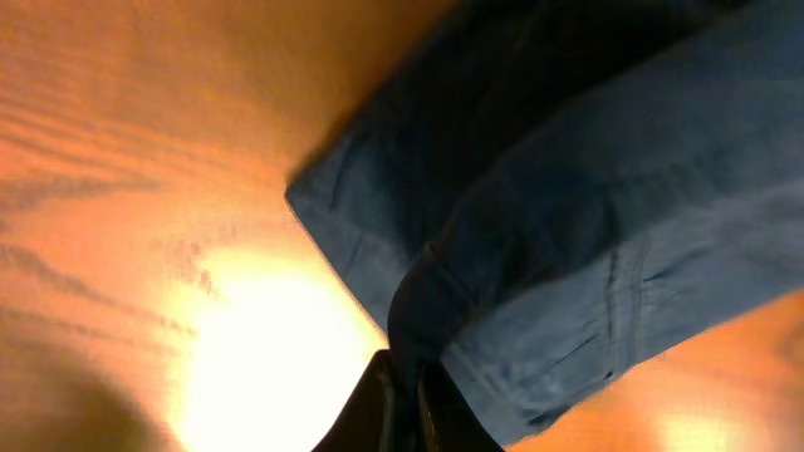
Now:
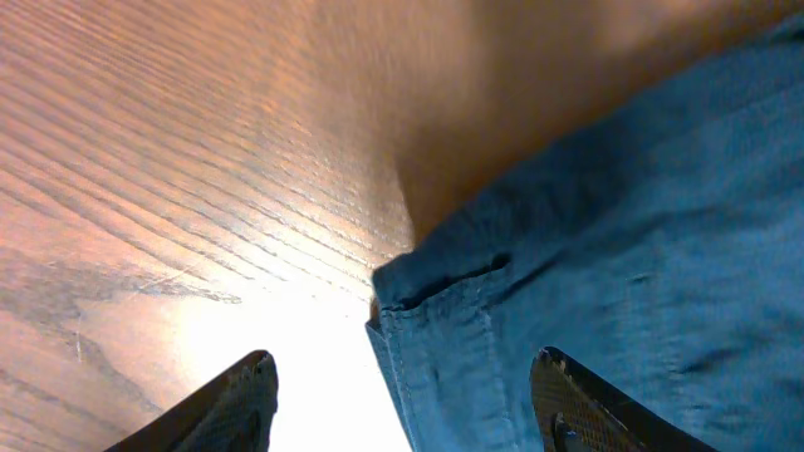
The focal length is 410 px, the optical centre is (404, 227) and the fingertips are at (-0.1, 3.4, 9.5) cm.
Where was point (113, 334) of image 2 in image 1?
[43, 238]
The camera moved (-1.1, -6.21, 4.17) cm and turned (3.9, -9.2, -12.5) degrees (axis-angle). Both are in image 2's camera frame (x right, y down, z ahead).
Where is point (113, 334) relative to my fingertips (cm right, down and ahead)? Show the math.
Match in image 1: (43, 238)
Lens distortion: small
With the camera's turn undone = (43, 238) rotated by (-3.9, 9.2, 12.5) degrees = (149, 200)
Disparity in y = 200 - 334 = -134 px
Pixels from centre = 200 - 227 = -27 px
Depth = (focal length · move down - pixels from centre · move ahead) / disparity = (410 · (-6.21) - (-27) · 4.17) / (-134) = (-2546.1 - (-112.59)) / (-134) = -2433.51 / (-134) = 18.2 cm
Right of the camera ≈ -13.1 cm
Down from the camera ≈ 4.8 cm
From the fingertips = (right, down, depth) - fingertips = (-13.1, 4.8, 18.2) - (-0.1, 3.4, 9.5) = (-13.0, 1.4, 8.7) cm
Between the fingers? no
